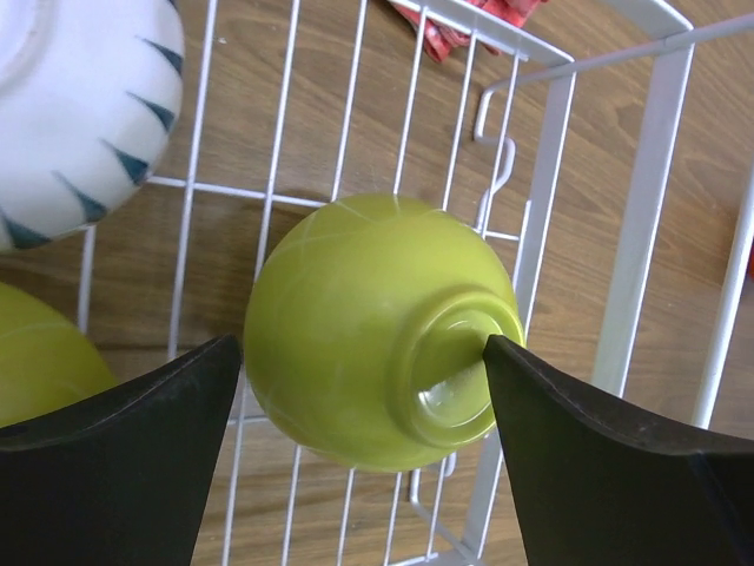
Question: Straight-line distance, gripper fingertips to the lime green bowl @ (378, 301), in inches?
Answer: about 0.8 in

